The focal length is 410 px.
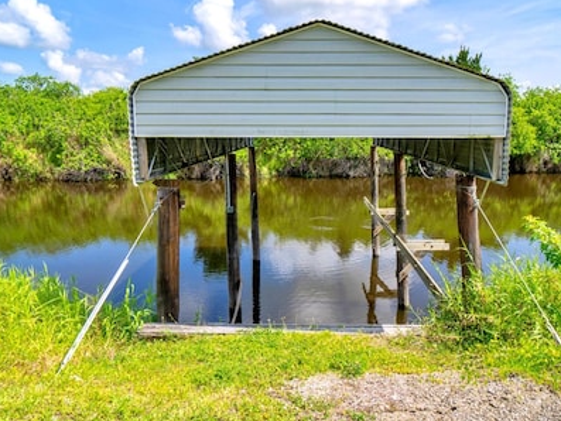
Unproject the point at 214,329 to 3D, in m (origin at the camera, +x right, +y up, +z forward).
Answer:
(-0.96, -1.74, 6.21)

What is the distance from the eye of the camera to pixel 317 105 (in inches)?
240

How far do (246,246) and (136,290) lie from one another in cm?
480

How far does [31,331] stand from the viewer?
5.95 metres

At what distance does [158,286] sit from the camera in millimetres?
7271

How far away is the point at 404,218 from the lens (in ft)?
36.5

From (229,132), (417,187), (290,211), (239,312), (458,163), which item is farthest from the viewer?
(417,187)

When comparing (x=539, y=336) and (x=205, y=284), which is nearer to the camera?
(x=539, y=336)

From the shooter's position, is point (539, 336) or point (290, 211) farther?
point (290, 211)

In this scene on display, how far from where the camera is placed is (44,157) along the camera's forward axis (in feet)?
96.5

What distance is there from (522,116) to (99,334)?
31346 mm

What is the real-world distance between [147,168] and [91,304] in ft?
14.2

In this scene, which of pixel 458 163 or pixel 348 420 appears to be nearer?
pixel 348 420

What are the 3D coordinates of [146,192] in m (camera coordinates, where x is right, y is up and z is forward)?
(-8.23, 1.17, 25.99)

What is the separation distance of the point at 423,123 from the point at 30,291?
6893mm

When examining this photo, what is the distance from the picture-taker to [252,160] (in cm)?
1300

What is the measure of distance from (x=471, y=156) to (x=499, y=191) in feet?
58.1

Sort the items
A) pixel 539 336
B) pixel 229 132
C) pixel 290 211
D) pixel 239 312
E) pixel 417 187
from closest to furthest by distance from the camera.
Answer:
pixel 539 336
pixel 229 132
pixel 239 312
pixel 290 211
pixel 417 187

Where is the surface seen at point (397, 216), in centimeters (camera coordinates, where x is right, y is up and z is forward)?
(324, -16, 1107)

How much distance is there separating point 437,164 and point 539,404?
678cm

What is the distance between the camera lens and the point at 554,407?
12.3ft

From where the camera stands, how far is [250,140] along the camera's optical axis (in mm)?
13074

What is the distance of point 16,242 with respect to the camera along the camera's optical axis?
1552cm
